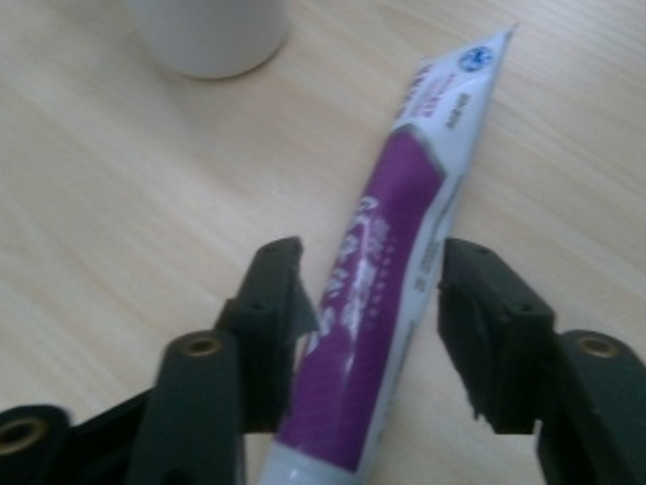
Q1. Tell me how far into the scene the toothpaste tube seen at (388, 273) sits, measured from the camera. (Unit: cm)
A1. 14.3cm

